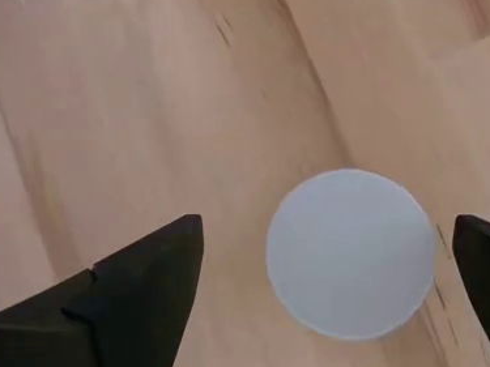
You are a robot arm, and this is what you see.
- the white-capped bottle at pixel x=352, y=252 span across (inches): 1.7
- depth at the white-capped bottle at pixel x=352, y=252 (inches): 4.3
